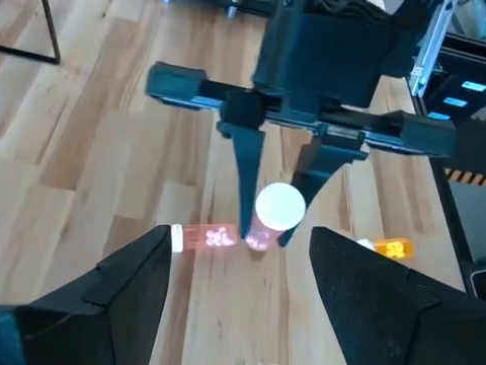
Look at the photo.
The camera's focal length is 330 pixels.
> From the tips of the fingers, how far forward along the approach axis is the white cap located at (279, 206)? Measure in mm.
Roughly 72 millimetres ahead of the tips.
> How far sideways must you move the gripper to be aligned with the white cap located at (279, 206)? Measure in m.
Looks like 0.024 metres to the right.
